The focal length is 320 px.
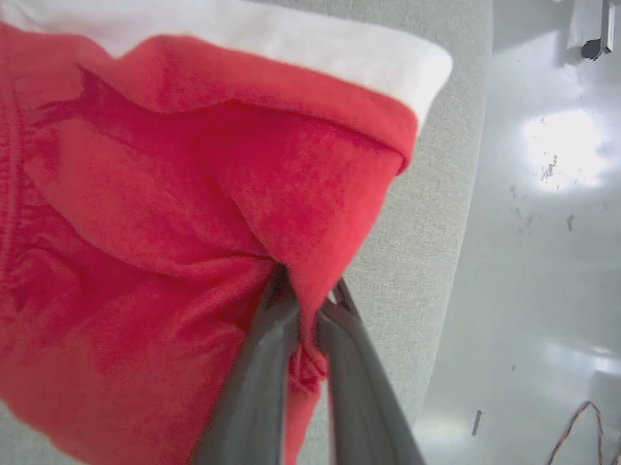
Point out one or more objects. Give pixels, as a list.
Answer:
- floor (563, 149)
- garment (140, 193)

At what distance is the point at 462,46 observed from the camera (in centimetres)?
25.6

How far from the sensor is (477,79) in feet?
0.880

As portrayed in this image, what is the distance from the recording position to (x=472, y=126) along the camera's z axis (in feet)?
0.872

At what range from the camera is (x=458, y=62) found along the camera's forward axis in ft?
0.829

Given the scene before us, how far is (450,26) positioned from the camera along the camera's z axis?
249 millimetres
